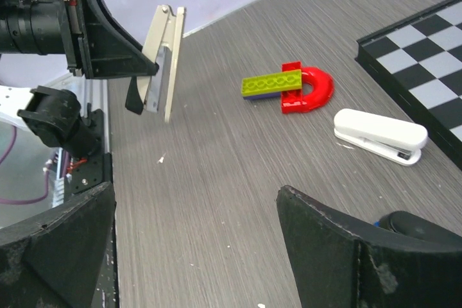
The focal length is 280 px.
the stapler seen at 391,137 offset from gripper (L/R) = 22.8 cm right.
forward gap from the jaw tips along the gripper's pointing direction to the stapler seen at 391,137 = 14.2 cm.
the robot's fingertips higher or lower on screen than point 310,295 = Higher.
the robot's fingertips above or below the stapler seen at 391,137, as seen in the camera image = Below.
